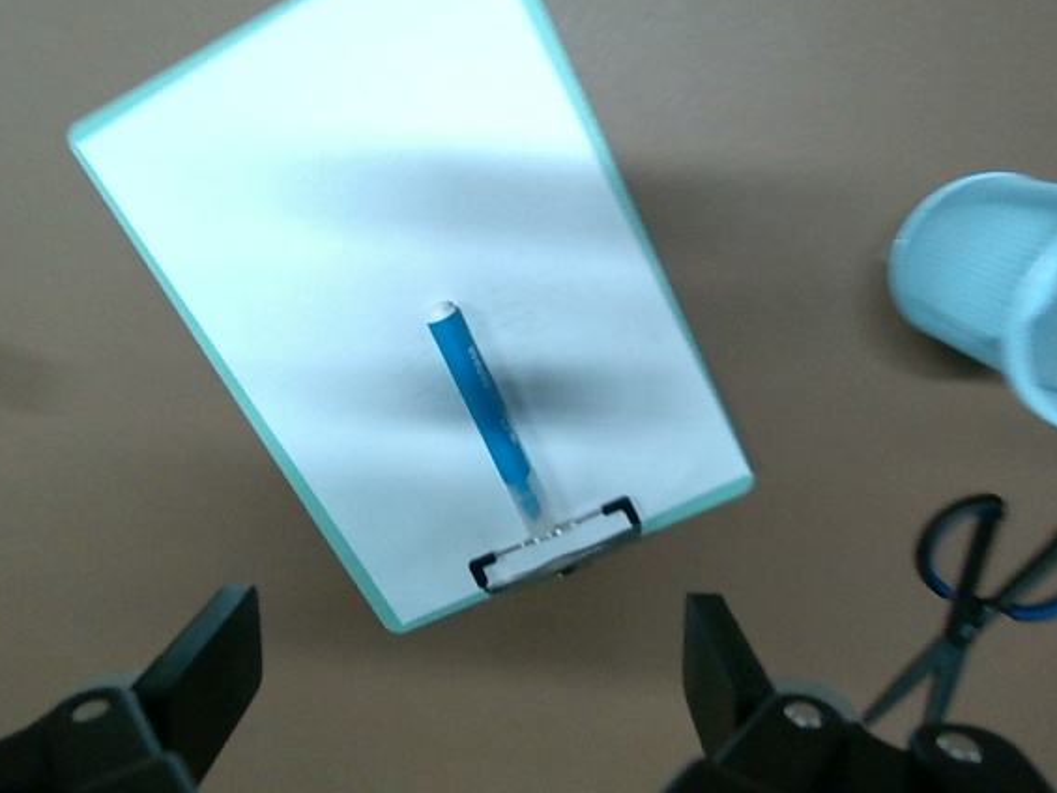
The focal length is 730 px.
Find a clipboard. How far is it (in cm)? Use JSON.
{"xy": [382, 152], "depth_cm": 33.2}
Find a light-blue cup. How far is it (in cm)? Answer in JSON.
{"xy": [1005, 259], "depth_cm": 26.5}
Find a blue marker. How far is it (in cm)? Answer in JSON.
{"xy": [461, 354], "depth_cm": 34.7}
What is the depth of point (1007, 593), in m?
0.394
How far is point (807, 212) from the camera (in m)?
0.338
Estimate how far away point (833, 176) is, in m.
0.333
